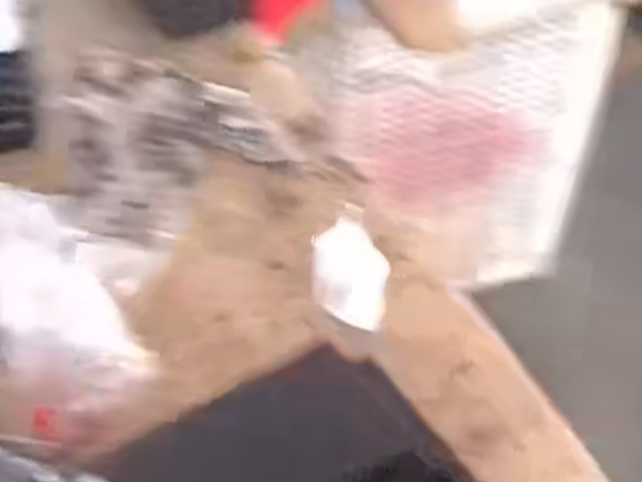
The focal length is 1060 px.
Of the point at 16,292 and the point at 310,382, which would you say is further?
the point at 16,292

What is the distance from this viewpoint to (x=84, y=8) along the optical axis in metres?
0.935

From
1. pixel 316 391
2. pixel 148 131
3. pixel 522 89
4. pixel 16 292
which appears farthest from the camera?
pixel 522 89

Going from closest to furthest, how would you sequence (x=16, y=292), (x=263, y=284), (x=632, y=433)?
1. (x=16, y=292)
2. (x=263, y=284)
3. (x=632, y=433)

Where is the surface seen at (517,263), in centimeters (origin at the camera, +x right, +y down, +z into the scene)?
(30.1, 3.4, 162.0)

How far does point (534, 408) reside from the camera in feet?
2.268

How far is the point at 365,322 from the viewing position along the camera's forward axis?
2.355ft

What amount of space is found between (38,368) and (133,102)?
0.259 meters

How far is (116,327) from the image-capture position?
69.9 centimetres

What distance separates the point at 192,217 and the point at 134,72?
159 mm

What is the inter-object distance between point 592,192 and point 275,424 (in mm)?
1476

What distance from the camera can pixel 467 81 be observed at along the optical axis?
1418 mm

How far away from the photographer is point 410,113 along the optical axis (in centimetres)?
142.2

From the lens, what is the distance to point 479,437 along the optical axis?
2.213 feet

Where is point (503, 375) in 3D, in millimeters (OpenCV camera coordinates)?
(124, 91, 712)

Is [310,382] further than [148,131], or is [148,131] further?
[148,131]

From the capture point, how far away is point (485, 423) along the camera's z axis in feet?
2.241

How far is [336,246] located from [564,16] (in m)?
0.821

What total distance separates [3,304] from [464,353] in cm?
30.6

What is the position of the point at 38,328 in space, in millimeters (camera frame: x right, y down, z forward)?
(-179, 56, 676)

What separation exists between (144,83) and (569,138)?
2.636 feet

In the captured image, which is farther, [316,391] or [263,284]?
[263,284]

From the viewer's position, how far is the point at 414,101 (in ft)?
4.637
